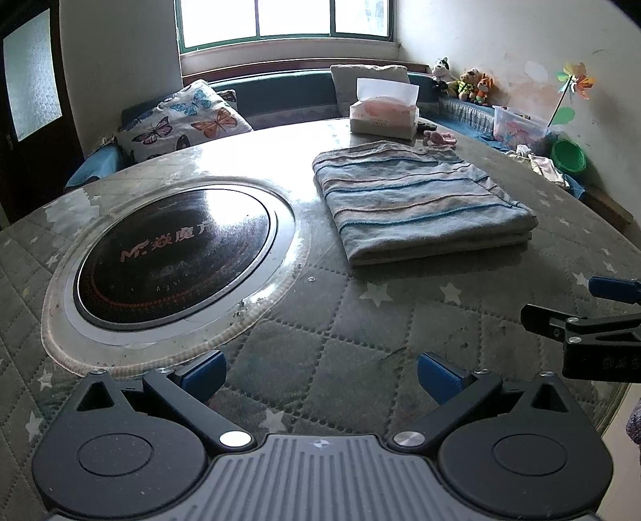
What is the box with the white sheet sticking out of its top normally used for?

It holds tissues so people can pull them out one at a time.

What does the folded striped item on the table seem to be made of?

It seems to be made of soft woven fabric.

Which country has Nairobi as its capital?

Kenya

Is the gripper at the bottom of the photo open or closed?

It's open.

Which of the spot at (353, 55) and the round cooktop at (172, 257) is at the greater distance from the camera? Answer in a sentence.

Comparing the spot at (353, 55) with the round cooktop at (172, 257), the object at greater depth is the spot at (353, 55).

